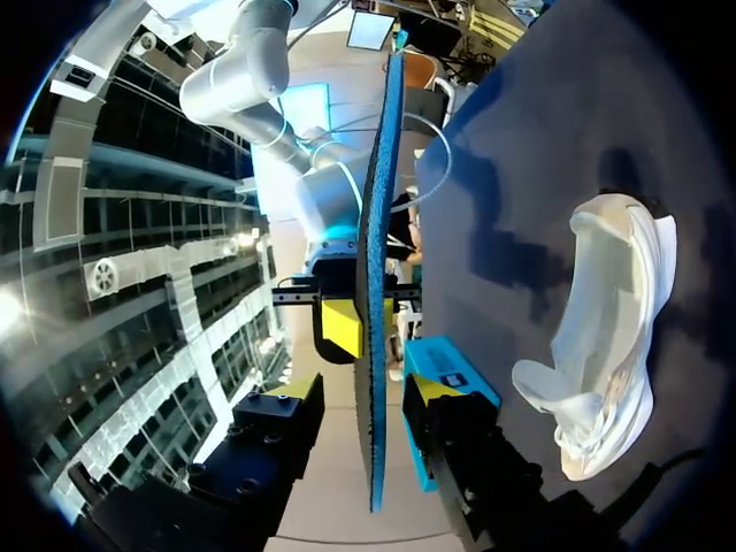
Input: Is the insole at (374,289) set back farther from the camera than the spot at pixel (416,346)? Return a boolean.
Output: False
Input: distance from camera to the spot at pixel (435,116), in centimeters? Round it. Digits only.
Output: 119
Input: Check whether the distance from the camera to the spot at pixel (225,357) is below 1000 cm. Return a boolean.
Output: True
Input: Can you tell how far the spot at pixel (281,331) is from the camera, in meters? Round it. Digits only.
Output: 7.78
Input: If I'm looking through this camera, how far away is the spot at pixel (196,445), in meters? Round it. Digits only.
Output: 4.00
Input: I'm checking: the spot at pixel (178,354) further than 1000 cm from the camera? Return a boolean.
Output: False
